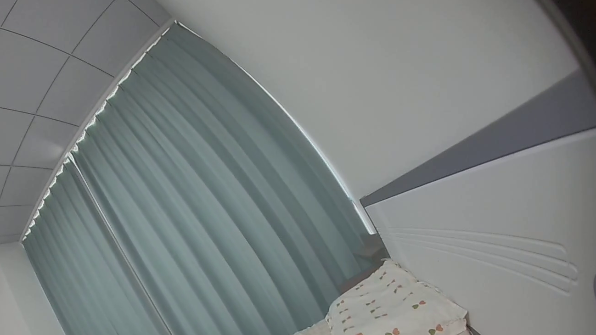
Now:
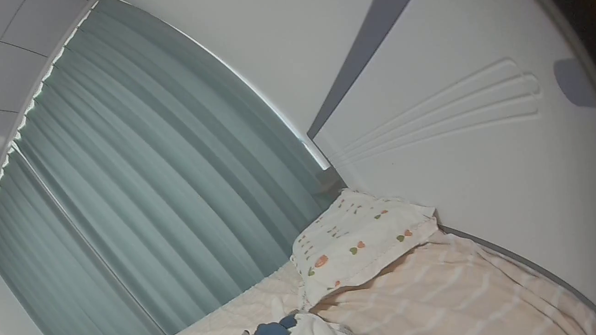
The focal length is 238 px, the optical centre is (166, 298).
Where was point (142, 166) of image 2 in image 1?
[194, 202]
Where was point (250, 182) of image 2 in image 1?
[296, 234]
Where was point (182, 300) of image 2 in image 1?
[211, 333]
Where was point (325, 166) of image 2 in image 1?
[372, 231]
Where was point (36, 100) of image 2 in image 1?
[98, 117]
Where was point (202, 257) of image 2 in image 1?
[239, 298]
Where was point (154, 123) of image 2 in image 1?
[211, 162]
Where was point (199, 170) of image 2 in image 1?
[250, 214]
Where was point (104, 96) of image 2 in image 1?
[166, 126]
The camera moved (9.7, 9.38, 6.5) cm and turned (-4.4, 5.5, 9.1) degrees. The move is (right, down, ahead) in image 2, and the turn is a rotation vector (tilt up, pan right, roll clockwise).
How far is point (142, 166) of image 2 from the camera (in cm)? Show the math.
In image 1: (194, 202)
Lens distortion: too large to triangulate
Estimated depth ≈ 160.7 cm
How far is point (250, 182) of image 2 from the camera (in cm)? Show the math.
In image 1: (296, 234)
Lens distortion: too large to triangulate
Estimated depth ≈ 139.0 cm
